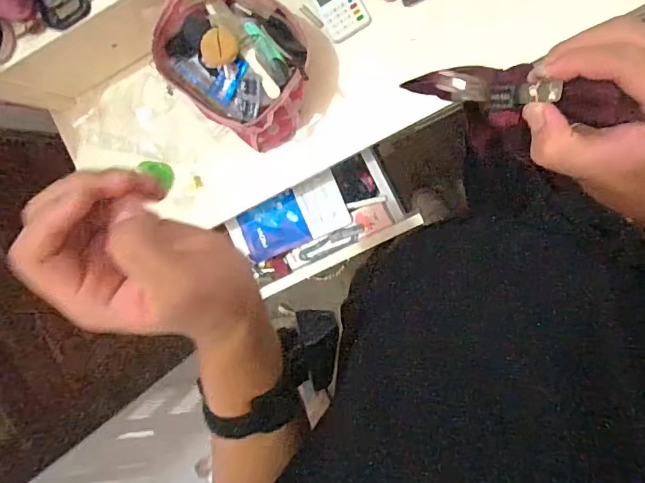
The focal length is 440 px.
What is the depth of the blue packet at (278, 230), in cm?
68.4
